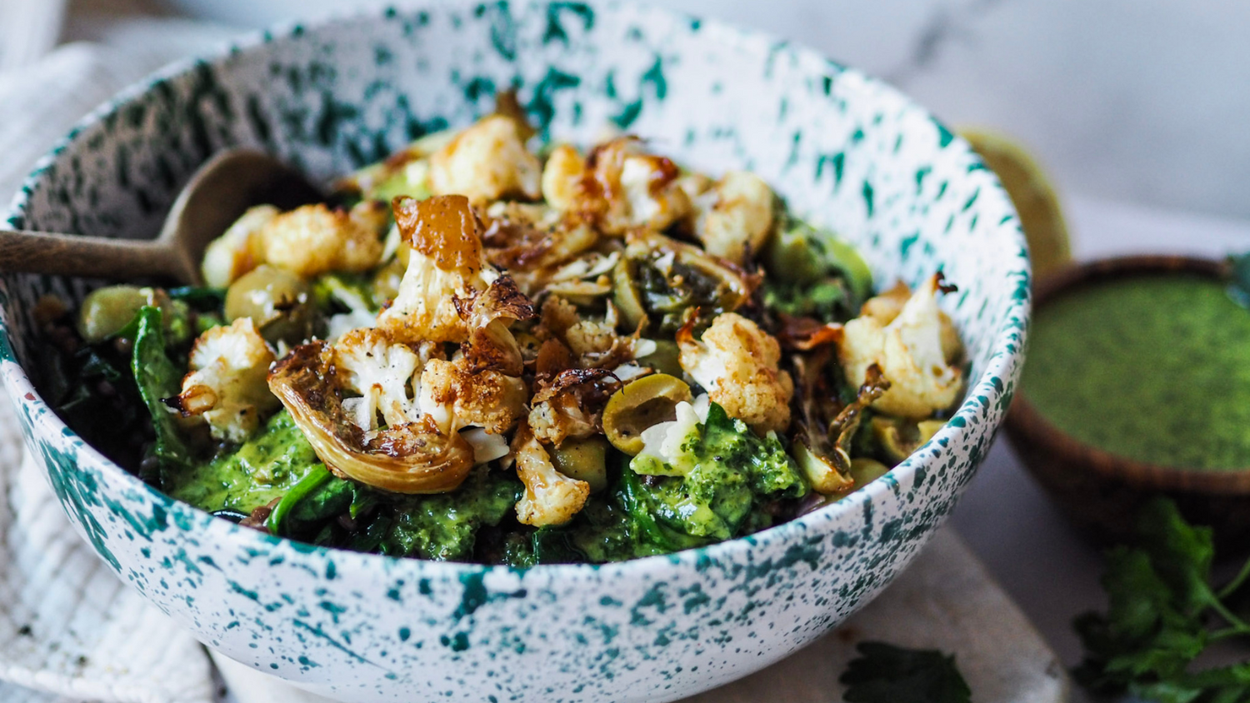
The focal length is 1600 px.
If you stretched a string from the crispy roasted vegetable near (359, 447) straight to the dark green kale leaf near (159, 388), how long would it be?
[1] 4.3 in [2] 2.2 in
2
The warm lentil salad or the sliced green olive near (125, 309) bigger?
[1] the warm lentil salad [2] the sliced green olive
1
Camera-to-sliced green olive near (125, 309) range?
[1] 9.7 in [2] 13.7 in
2
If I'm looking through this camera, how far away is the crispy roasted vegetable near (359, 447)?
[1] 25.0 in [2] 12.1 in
2
